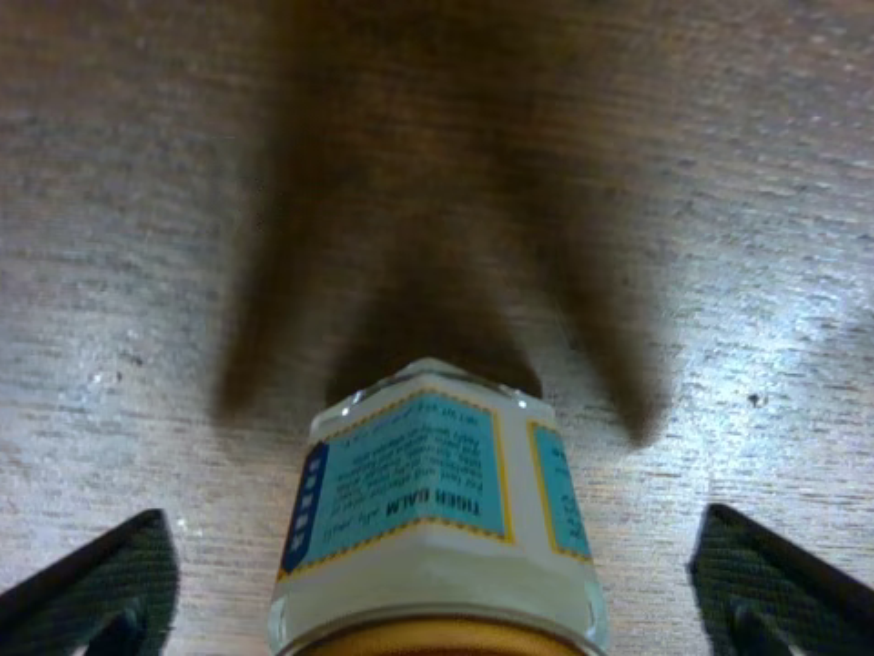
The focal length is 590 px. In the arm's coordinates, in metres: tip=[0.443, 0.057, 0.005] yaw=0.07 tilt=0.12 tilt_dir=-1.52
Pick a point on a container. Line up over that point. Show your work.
Container: pixel (436, 556)
Spot straight below the gripper: (435, 470)
Error right in the picture ≈ 0.001 m
Error up in the picture ≈ 0.027 m, ignoring height (the point only appears below the landing spot because of the viewpoint)
Picture right, in the arm's axes = (cos(yaw), sin(yaw)) = (cos(0.07), sin(0.07)) = (0.998, 0.070)
Picture up, in the arm's axes = (-sin(yaw), cos(yaw)) = (-0.070, 0.998)
Move = error right × picture right + error up × picture up = 0.001 × (0.998, 0.070) + 0.027 × (-0.070, 0.998) = (-0.001, 0.027) m
Goal = tip + move = (0.443, 0.057) + (-0.001, 0.027) = (0.442, 0.084) m
Length of the move = √((-0.001)² + 0.027²) = 0.027 m
Lined up before moving (within 0.02 m)? 0.027 ≥ 0.02, so no
